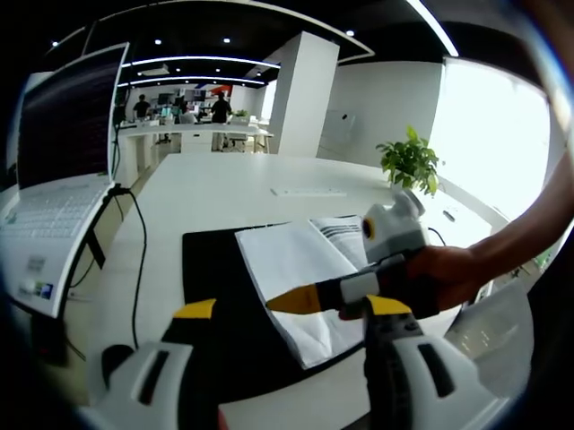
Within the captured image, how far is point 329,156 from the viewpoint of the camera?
372.4 cm

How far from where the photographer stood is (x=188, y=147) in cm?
195.7

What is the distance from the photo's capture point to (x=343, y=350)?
192mm

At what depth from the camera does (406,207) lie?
173 millimetres

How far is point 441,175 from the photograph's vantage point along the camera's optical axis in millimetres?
1845

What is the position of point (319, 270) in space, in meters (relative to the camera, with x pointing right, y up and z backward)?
(0.053, -0.099, -0.323)

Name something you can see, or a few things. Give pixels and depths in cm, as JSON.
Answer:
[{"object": "potted plant", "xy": [411, 162], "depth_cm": 78.0}]

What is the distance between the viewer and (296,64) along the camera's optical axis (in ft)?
7.119

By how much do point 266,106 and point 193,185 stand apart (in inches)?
255.78

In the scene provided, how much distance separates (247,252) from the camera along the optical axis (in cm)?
33.7

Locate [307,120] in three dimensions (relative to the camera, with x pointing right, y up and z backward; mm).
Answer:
(275, 1517, -2758)

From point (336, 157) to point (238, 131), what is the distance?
6.799 feet

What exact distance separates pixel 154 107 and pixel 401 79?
6.002 m

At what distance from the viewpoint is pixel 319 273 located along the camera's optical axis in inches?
12.43

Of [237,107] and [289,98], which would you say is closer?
[289,98]

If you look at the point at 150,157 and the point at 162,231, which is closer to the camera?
the point at 162,231

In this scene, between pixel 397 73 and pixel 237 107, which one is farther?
pixel 237 107

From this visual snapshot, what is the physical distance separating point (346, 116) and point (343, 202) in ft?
10.176
